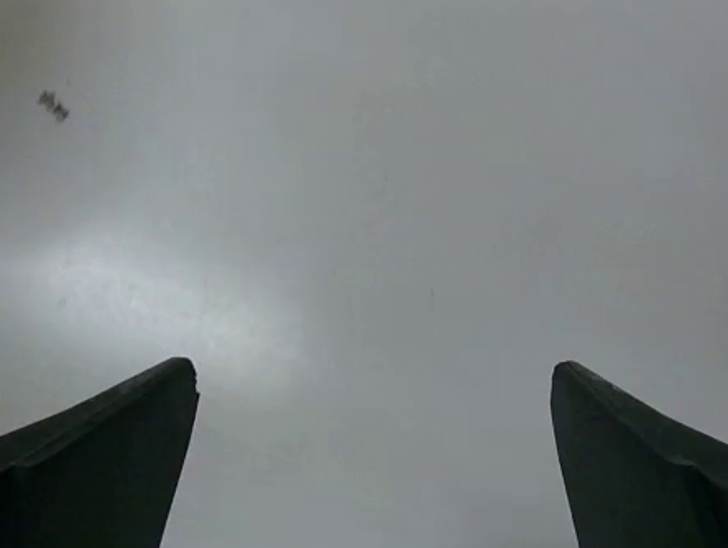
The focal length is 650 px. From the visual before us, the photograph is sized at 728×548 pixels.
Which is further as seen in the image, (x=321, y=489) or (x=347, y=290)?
(x=347, y=290)

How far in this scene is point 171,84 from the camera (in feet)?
1.65

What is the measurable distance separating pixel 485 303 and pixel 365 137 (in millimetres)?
151

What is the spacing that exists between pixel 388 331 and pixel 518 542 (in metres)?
0.16

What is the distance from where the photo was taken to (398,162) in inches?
18.65

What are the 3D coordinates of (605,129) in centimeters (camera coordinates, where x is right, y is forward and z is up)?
(17.8, 46.8, 10.6)

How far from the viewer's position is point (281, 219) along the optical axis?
0.47 metres

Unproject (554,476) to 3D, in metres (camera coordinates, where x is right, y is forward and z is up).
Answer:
(0.126, 0.416, -0.134)

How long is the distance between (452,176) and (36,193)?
0.31 metres

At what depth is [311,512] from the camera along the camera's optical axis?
42.2 centimetres

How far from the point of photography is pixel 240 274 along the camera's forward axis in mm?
463

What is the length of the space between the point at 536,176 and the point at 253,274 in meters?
0.21

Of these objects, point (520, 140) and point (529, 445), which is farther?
point (520, 140)

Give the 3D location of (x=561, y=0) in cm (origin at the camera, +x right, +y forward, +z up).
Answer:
(15.2, 49.4, 21.0)

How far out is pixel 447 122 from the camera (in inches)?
18.81

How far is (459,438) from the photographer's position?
426mm

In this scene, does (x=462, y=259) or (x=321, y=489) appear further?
(x=462, y=259)

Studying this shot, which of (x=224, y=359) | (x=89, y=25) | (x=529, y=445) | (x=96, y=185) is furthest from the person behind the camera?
(x=89, y=25)

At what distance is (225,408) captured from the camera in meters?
0.44

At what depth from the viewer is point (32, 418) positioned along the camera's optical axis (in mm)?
451

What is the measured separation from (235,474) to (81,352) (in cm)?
14.0

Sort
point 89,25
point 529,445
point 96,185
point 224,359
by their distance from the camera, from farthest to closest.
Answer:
point 89,25, point 96,185, point 224,359, point 529,445

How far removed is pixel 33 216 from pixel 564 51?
1.359ft
